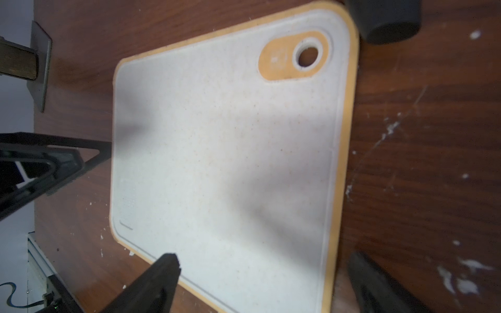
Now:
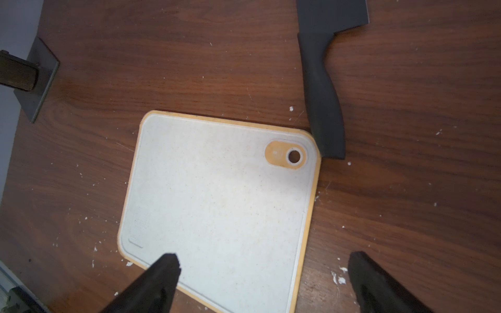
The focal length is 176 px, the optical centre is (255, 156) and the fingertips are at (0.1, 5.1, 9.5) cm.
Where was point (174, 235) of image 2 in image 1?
[161, 211]
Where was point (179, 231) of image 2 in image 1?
[165, 205]
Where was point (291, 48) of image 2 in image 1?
out of view
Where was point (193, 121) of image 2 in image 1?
[163, 56]
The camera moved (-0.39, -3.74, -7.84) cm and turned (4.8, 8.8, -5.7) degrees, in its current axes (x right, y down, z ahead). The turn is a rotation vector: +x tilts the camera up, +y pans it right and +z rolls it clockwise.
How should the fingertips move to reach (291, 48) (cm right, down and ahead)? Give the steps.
Match in image 1: out of view, so can't triangulate
Depth ≈ 19.8 cm
Right of the camera ≈ 4.0 cm
Down from the camera ≈ -11.4 cm
Offset = (right, down, depth) - fingertips = (4.0, -11.4, 19.8) - (0.1, 5.1, 9.5) = (3.9, -16.5, 10.3) cm
Between the fingers? no
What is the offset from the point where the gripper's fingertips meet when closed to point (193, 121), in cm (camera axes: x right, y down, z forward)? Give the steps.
Match in image 1: (163, 56)
Lens distortion: small
Corrected for the turn = (163, 56) rotated by (-4.8, -8.8, 5.7) degrees = (142, 56)
Parallax in y = 56 - 121 = -65 px
Pixels from centre = 56 - 156 = -100 px
Depth = (focal length · move down - pixels from centre · move ahead) / parallax = (176 · (-3.74) - (-100) · (-7.84)) / (-65) = (-658.24 - 784) / (-65) = -1442.24 / (-65) = 22.2 cm
Right of the camera ≈ -7.8 cm
Down from the camera ≈ -4.2 cm
Offset = (right, down, depth) - fingertips = (-7.8, -4.2, 22.2) - (0.1, 5.1, 9.5) = (-7.9, -9.3, 12.7) cm
Between the fingers? no
